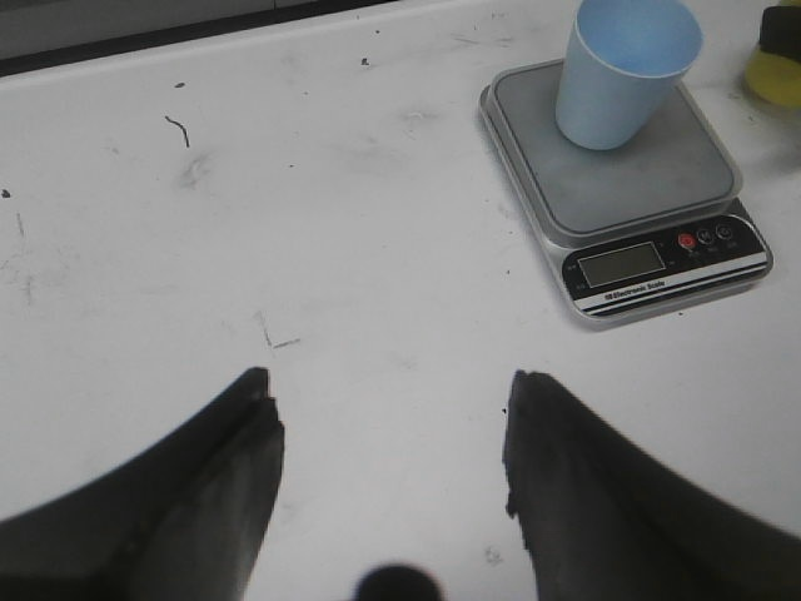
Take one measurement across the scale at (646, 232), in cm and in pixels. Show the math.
True span ~ 14.5 cm
Edges: (531, 222), (716, 138)
Apparent span = sqrt((716 - 531)**2 + (222 - 138)**2) = 203 px
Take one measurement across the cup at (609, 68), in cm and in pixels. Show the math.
True span ~ 6.4 cm
Edges: (566, 59), (674, 83)
Apparent span = sqrt((674 - 566)**2 + (83 - 59)**2) = 111 px
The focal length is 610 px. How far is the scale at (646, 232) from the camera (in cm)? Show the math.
Distance from the camera = focal length * true span / apparent span = 610 * 14.5 / 203 = 43.6 cm
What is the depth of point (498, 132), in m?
0.442
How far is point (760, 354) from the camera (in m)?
0.401
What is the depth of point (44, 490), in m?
0.347
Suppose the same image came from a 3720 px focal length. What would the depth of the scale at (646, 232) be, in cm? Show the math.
Distance from the camera = focal length * true span / apparent span = 3720 * 14.5 / 203 = 265.7 cm
